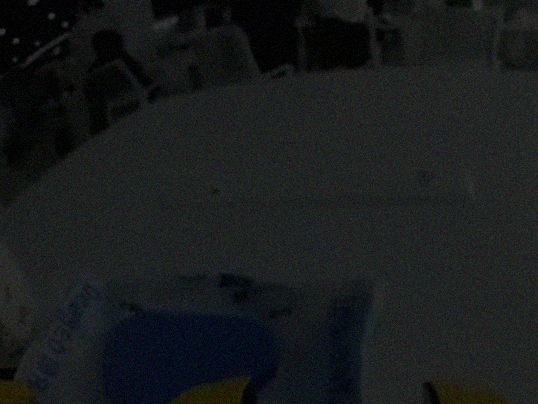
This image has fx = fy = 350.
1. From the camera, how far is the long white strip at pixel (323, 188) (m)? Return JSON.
{"value_m": 0.306}
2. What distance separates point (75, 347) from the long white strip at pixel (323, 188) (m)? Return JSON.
{"value_m": 0.235}
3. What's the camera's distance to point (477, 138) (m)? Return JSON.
{"value_m": 0.336}
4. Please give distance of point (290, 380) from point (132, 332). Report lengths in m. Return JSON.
{"value_m": 0.101}
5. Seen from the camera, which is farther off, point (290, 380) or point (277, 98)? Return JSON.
{"value": "point (277, 98)"}
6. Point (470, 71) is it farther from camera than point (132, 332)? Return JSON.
{"value": true}
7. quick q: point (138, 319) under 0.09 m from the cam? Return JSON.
{"value": false}
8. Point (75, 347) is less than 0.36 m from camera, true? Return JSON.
{"value": true}
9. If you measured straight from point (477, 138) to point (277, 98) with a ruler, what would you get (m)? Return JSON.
{"value_m": 0.398}
